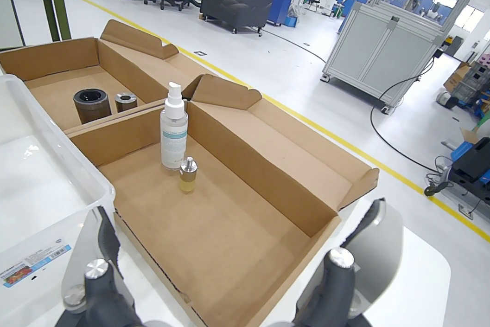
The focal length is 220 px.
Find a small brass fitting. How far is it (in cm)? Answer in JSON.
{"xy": [187, 178], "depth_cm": 33.7}
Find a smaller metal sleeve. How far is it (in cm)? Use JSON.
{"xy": [126, 102], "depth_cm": 39.6}
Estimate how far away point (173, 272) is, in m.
0.274
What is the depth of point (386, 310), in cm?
29.8
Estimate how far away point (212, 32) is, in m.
3.103
